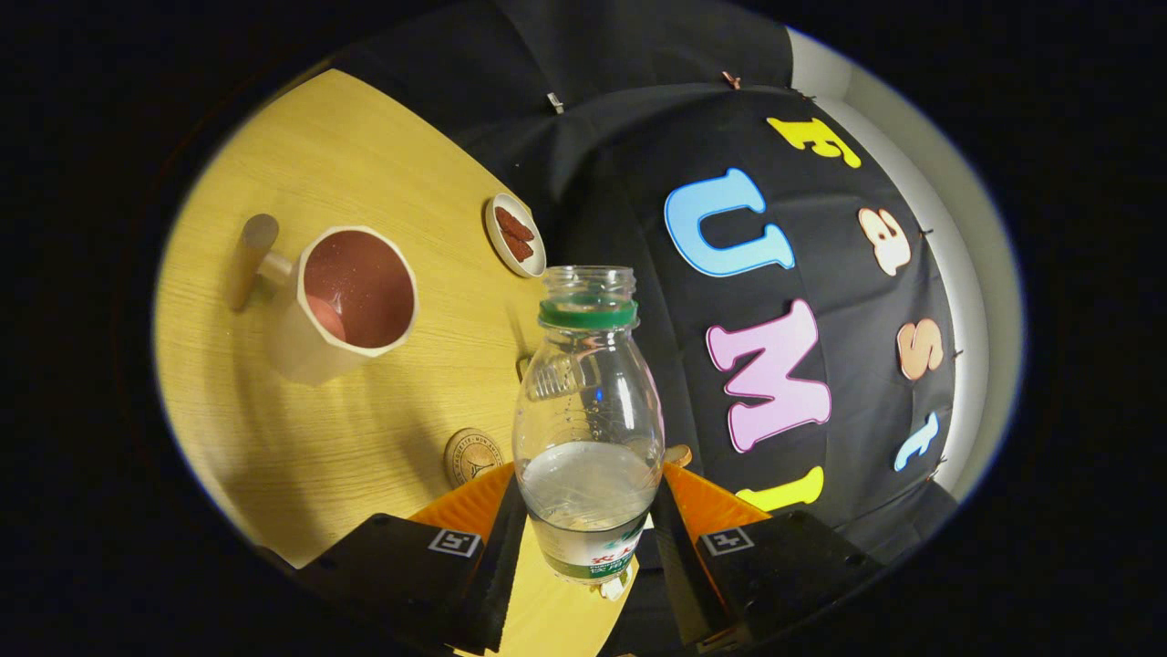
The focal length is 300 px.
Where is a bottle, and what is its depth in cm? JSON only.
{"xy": [587, 429], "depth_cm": 9.4}
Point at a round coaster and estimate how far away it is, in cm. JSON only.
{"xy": [472, 455], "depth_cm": 28.9}
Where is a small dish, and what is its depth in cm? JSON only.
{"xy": [515, 234], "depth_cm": 59.0}
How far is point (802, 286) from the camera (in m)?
0.58
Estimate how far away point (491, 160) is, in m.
0.79
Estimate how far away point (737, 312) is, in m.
0.62
